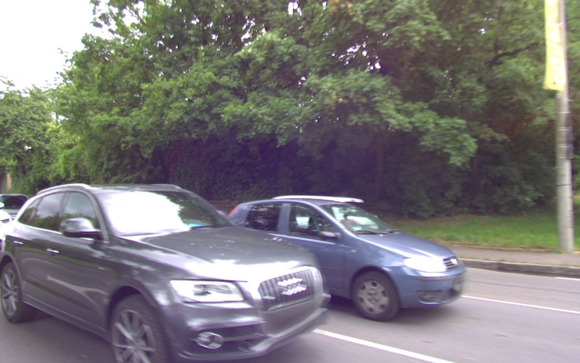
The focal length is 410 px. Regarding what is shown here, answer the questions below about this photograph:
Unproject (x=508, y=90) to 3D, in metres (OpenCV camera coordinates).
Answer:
(8.89, -3.61, 17.56)

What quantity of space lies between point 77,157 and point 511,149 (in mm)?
28060

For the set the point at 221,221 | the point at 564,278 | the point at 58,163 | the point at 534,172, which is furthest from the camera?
the point at 58,163

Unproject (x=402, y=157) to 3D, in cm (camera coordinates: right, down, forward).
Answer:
(525, -107, 1976)

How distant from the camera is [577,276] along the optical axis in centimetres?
882

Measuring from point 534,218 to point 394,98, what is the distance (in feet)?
26.9

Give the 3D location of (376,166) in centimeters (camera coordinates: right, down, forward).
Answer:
(380, -66, 1842)

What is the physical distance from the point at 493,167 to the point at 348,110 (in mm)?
8492

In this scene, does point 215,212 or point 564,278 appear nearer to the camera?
point 215,212

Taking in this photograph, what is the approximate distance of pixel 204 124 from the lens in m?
15.4

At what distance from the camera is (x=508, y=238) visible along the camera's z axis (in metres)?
11.9

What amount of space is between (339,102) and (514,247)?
19.7ft

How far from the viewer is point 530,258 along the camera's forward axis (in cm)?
971

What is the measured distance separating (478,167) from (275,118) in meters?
9.73

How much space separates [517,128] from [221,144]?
13163mm

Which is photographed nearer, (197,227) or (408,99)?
(197,227)

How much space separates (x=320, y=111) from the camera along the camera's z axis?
1237 centimetres

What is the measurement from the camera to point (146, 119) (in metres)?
18.4

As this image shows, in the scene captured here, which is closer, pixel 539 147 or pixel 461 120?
pixel 461 120

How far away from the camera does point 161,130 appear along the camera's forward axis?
737 inches

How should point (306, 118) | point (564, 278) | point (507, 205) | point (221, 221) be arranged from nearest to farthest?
point (221, 221)
point (564, 278)
point (306, 118)
point (507, 205)

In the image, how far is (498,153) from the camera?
17.6 metres

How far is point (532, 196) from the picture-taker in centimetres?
1657
